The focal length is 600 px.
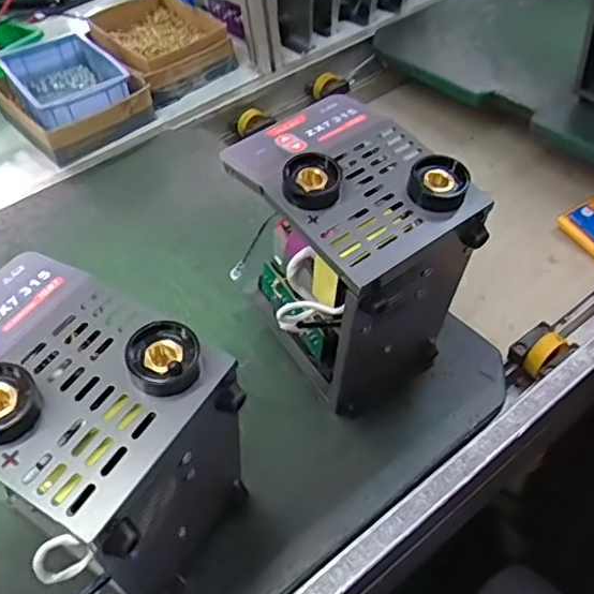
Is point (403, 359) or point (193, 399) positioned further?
point (403, 359)

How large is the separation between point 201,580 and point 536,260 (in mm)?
512

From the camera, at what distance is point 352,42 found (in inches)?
38.81

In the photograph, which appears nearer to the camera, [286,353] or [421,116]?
[286,353]

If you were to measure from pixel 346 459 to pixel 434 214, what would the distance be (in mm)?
228

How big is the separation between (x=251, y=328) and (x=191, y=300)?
0.08 m

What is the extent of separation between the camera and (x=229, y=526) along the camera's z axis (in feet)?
1.56

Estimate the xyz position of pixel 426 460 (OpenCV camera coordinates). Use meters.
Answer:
(0.106, 0.135, 0.497)

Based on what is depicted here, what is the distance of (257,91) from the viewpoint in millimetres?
921

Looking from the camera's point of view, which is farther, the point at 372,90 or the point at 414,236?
the point at 372,90

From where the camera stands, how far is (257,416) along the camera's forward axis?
0.53 m

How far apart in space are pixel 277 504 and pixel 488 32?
82.5 cm

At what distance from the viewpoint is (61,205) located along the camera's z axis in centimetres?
76.4

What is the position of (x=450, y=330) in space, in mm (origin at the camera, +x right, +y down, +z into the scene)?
(145, 32, 568)

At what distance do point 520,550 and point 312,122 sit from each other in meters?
0.94

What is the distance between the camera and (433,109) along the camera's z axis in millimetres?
918

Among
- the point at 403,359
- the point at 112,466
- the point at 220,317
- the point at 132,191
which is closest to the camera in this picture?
the point at 112,466

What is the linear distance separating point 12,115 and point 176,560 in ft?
2.28

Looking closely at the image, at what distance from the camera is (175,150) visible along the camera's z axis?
0.83 m

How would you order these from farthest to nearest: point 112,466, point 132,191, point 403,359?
point 132,191, point 403,359, point 112,466

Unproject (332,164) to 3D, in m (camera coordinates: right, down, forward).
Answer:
(0.023, -0.086, 0.392)

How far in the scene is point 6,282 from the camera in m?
0.36

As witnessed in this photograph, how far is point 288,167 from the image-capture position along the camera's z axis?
0.39m
